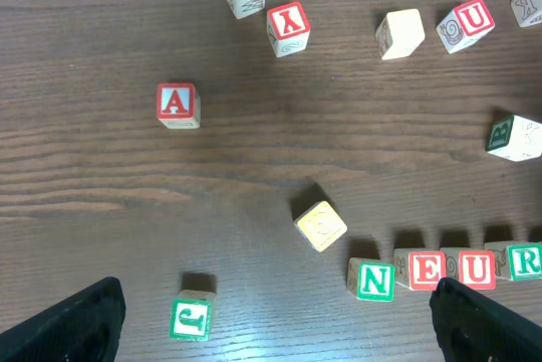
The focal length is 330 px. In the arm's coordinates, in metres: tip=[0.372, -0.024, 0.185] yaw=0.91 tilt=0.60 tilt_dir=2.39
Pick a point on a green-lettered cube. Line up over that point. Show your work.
Green-lettered cube: pixel (369, 276)
Spot straight below the gripper: (260, 251)
Error right in the image: about 0.086 m
Error up in the image: about -0.017 m
Image right, in the arm's axes = (cos(yaw), sin(yaw)) = (cos(0.91), sin(0.91)) = (0.614, 0.790)
Image up, in the arm's axes = (-sin(yaw), cos(yaw)) = (-0.790, 0.614)
Move = error right * image right + error up * image up = 0.086 * (0.614, 0.790) + (-0.017) * (-0.790, 0.614) = (0.066, 0.058) m
Target = tip + move = (0.372, -0.024) + (0.066, 0.058) = (0.438, 0.034) m
Distance to move = sqrt(0.066^2 + 0.058^2) = 0.088 m
Lined up already (within 0.02 m)? 0.088 >= 0.02, so no
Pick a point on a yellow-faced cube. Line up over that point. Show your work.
Yellow-faced cube: pixel (320, 225)
Spot straight below the gripper: (260, 251)
Error right in the image: about 0.047 m
Error up in the image: about 0.023 m
Image right, in the arm's axes = (cos(yaw), sin(yaw)) = (cos(0.91), sin(0.91)) = (0.614, 0.790)
Image up, in the arm's axes = (-sin(yaw), cos(yaw)) = (-0.790, 0.614)
Move = error right * image right + error up * image up = 0.047 * (0.614, 0.790) + 0.023 * (-0.790, 0.614) = (0.011, 0.051) m
Target = tip + move = (0.372, -0.024) + (0.011, 0.051) = (0.383, 0.027) m
Distance to move = sqrt(0.011^2 + 0.051^2) = 0.052 m
Lined up already (within 0.02 m)? 0.052 >= 0.02, so no
